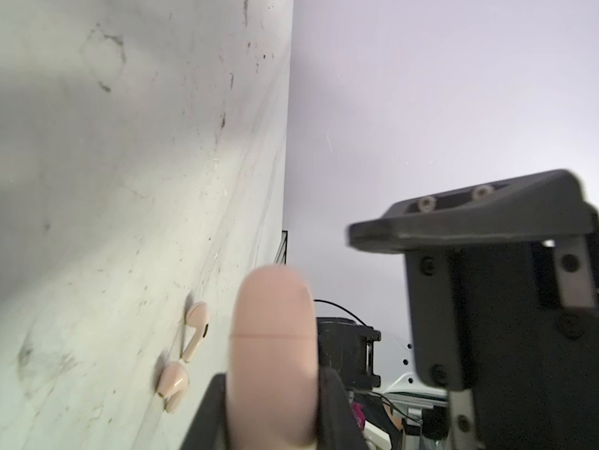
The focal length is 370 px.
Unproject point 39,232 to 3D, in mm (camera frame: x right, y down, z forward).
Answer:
(-74, 2, 102)

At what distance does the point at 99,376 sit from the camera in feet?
0.471

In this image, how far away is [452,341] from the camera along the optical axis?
6.23 inches

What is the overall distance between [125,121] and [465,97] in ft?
2.272

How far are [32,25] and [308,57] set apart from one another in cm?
66.4

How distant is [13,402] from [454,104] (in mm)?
744

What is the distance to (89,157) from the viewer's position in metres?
0.120

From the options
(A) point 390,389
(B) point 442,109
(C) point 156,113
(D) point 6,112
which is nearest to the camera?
(D) point 6,112

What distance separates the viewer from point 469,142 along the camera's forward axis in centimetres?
71.7

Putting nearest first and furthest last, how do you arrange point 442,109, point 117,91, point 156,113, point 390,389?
point 117,91, point 156,113, point 390,389, point 442,109

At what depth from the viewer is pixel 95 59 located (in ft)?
0.380

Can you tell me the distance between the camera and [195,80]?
0.672 feet

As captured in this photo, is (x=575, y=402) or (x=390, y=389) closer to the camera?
(x=575, y=402)

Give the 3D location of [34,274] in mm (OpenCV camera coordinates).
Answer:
(-75, 13, 103)

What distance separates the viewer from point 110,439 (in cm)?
15.8

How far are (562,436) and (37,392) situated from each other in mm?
163

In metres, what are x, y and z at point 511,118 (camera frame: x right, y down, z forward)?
(0.386, -0.185, 0.697)

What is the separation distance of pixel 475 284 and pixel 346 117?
605 mm

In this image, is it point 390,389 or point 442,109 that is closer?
point 390,389

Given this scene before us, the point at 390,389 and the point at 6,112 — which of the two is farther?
the point at 390,389

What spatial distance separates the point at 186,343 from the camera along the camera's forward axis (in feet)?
0.779

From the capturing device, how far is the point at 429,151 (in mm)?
729

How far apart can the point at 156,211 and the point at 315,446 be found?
0.125 meters
